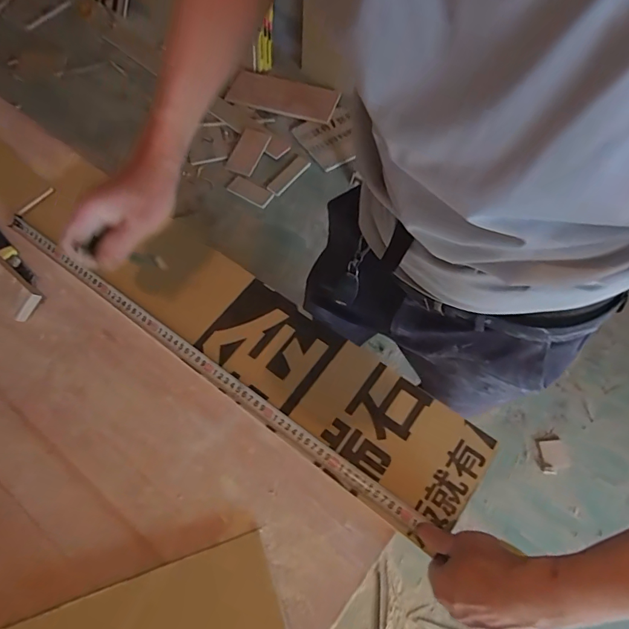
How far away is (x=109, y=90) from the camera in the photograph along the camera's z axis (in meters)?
1.811

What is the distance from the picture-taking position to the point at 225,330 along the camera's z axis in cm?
57.4

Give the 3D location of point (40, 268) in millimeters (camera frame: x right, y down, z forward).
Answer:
(-400, -65, 617)

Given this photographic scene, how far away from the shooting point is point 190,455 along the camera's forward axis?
0.508m

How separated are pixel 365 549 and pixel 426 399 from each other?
0.190 metres

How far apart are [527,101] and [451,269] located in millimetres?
197

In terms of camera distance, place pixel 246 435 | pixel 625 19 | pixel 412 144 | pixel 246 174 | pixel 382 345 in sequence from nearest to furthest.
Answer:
pixel 625 19 < pixel 412 144 < pixel 246 435 < pixel 382 345 < pixel 246 174

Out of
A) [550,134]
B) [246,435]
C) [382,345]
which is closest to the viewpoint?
[550,134]

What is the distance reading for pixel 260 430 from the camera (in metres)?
0.519

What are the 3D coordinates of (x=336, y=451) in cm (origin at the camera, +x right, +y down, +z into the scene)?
(2.6, 16.6, 50.6)

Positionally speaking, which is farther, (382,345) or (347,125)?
(347,125)

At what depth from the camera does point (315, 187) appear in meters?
1.649

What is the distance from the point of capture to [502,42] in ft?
0.716

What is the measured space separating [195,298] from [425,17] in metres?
0.441

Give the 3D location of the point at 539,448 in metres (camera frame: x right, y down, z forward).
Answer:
(0.641, 0.387, 1.216)

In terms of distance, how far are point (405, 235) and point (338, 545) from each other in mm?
345

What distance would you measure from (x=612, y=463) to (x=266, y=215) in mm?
1332

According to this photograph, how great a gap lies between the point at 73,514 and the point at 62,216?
45.6 centimetres

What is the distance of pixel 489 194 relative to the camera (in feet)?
0.899

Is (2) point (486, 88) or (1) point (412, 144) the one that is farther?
(1) point (412, 144)

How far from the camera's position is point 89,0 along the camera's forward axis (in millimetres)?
2066

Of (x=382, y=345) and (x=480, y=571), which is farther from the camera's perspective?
(x=382, y=345)

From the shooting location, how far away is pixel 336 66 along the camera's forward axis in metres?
1.820
